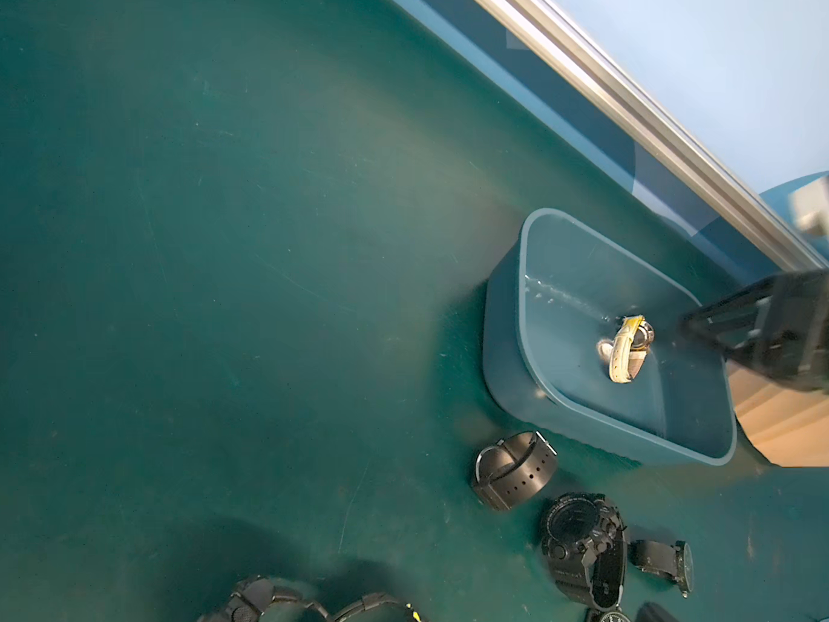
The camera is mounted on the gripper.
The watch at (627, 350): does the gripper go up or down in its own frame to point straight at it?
In the gripper's own frame, pointing straight at the watch at (627, 350) requires the gripper to move down.
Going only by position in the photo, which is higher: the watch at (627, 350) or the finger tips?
The watch at (627, 350) is higher in the photo.
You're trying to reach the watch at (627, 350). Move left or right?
Right, I think.
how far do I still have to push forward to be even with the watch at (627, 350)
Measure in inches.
About 11.0 inches, forward only.
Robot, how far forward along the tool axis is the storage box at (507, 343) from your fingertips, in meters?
Approximately 0.193 meters.
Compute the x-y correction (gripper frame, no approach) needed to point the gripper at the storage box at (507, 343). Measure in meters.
The gripper should go 0.053 meters right and 0.022 meters down.
